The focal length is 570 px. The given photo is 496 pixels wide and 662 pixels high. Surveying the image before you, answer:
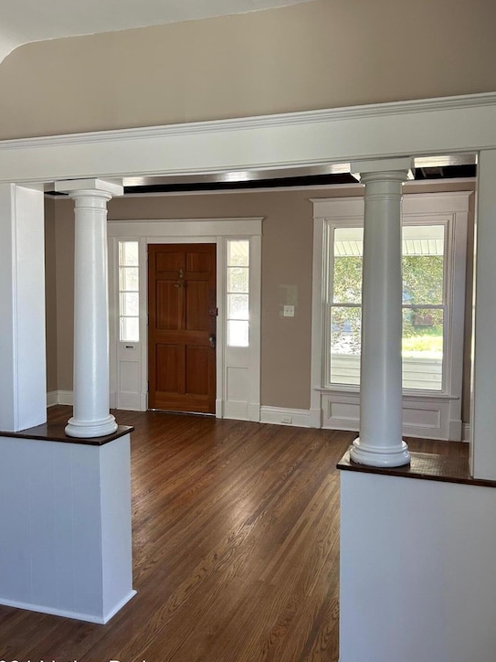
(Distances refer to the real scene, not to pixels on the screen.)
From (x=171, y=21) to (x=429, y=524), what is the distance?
243cm

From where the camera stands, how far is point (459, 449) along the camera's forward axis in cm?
535

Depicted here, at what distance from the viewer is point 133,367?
689 cm

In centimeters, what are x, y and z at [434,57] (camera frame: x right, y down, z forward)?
(73, -107, 217)

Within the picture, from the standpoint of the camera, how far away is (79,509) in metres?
2.77

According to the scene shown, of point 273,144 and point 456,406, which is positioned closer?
point 273,144

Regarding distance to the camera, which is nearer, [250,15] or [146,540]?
[250,15]

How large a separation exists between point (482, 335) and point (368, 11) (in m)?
1.37

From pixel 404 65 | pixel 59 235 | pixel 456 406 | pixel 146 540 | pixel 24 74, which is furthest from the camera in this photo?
pixel 59 235

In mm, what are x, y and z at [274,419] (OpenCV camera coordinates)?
(293, 967, 6248)

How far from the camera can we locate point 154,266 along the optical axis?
264 inches

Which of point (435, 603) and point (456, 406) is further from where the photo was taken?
point (456, 406)

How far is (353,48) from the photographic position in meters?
2.27

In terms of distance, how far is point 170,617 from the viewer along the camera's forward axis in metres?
2.77

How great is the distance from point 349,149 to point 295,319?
3.87 m

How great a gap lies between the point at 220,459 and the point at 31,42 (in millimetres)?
3558

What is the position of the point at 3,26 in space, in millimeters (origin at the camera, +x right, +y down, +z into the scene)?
(-1138, -1413, 2613)

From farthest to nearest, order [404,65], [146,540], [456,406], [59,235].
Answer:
[59,235], [456,406], [146,540], [404,65]

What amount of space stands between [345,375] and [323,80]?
3.98 meters

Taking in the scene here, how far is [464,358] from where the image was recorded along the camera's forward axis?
5.54m

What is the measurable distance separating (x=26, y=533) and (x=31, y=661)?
23.4 inches

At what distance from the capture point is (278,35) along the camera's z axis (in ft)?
7.78

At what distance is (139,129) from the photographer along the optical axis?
257cm
